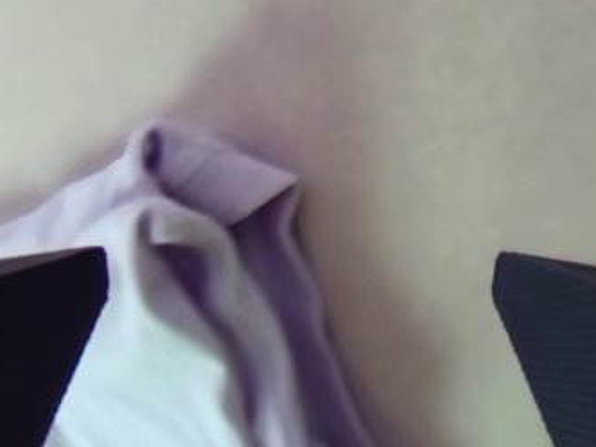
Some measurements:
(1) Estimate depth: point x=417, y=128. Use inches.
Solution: About 6.4 in.
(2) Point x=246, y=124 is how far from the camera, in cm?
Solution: About 19.4 cm.
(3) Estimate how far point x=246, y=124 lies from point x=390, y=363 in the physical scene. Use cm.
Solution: About 8.8 cm.
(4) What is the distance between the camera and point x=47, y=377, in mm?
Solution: About 86 mm.
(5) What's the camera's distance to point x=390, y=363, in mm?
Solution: About 190 mm.
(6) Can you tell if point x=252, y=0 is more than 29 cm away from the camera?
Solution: No.
